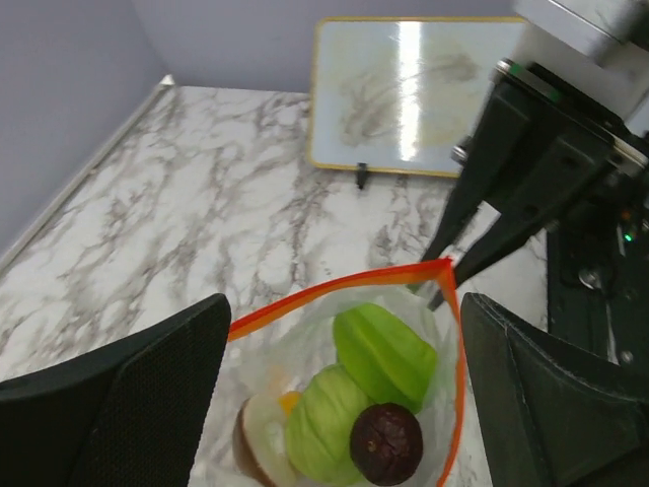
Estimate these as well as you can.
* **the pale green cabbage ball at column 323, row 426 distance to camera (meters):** 0.292
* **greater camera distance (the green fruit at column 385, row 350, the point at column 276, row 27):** point at column 276, row 27
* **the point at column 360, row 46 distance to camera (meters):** 0.613
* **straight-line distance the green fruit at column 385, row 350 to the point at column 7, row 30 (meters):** 0.691
